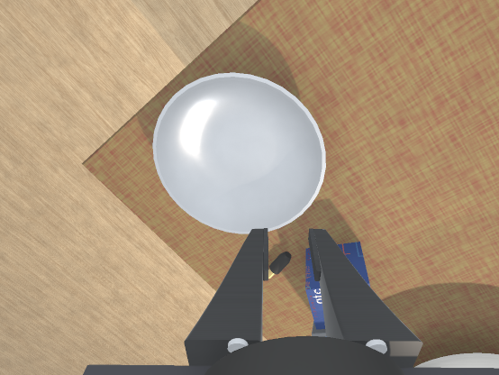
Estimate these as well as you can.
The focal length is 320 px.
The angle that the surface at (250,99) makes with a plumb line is 60 degrees.
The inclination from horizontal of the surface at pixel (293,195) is 48 degrees.
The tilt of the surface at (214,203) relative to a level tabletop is 47 degrees.
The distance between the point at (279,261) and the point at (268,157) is 12.2 centimetres.
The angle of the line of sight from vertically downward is 31 degrees.
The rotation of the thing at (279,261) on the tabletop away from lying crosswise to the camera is 58 degrees.
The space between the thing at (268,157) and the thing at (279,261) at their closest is 5.9 centimetres.
